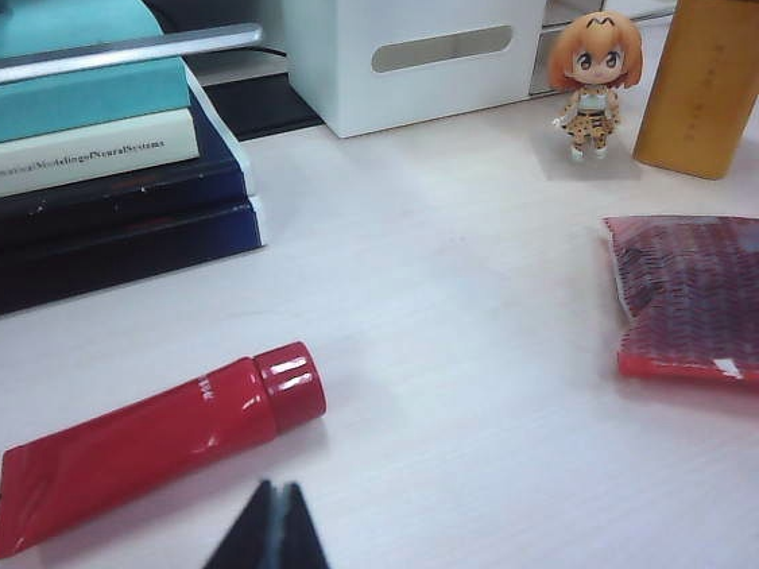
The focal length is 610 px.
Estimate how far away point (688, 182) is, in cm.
40.8
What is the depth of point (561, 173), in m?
0.42
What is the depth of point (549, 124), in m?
0.48
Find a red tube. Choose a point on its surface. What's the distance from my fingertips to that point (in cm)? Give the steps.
Where the fingertips would meet: at (279, 492), depth ≈ 9.5 cm
Red tube: at (80, 471), depth ≈ 21.7 cm
Ahead = object depth - fingertip depth = 21.7 - 9.5 = 12.2 cm
Right of the fingertips ≈ -8.2 cm
Down from the fingertips ≈ 4.1 cm
Distance = sqrt(ahead^2 + right^2 + down^2) = sqrt(12.2^2 + (-8.2)^2 + 4.1^2) = 15.3 cm
